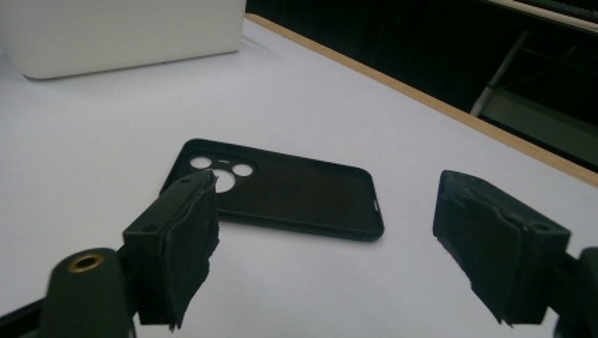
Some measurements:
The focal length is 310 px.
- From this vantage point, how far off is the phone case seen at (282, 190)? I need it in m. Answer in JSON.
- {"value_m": 0.248}
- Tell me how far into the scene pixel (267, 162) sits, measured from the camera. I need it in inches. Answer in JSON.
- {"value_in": 10.7}
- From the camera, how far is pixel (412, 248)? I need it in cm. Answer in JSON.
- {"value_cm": 23.1}
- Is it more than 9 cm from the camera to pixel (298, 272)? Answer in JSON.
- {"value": true}
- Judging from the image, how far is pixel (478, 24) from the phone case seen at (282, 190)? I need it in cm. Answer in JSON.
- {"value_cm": 170.7}
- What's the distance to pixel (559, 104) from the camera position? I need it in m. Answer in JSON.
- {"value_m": 1.574}
